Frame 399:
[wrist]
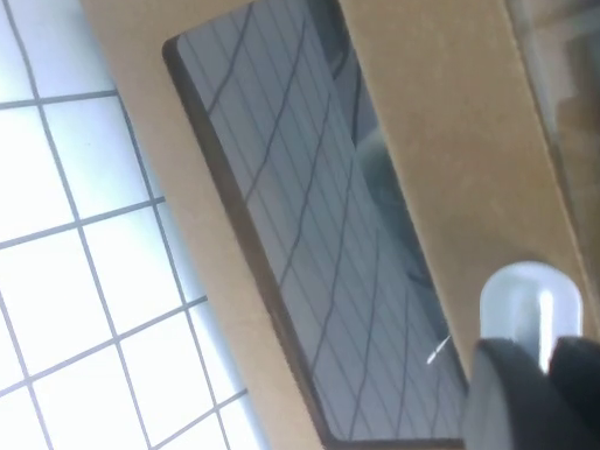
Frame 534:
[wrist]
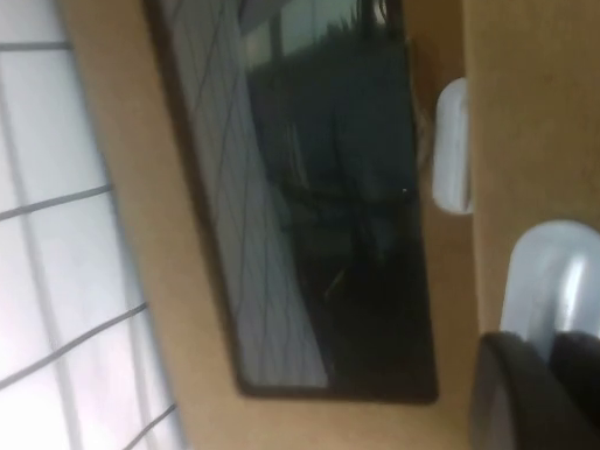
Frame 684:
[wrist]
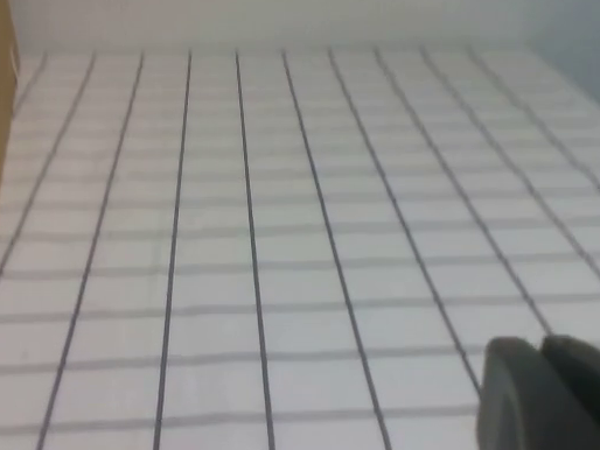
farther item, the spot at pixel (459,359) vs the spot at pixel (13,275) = The spot at pixel (13,275).
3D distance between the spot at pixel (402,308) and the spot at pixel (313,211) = 11.0 centimetres.
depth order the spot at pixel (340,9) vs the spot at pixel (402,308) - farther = The spot at pixel (340,9).
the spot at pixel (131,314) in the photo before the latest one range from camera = 26.4 centimetres.
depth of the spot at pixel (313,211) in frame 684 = 45.7 centimetres.
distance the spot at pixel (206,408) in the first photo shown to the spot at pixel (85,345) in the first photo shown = 6.9 centimetres.
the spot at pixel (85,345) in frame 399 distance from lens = 27.5 centimetres.
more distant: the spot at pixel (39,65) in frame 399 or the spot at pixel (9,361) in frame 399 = The spot at pixel (39,65) in frame 399.
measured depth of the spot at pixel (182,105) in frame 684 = 61.2 centimetres.
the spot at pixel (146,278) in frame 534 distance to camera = 25.8 centimetres.
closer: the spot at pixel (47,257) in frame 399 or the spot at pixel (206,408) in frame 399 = The spot at pixel (47,257) in frame 399.
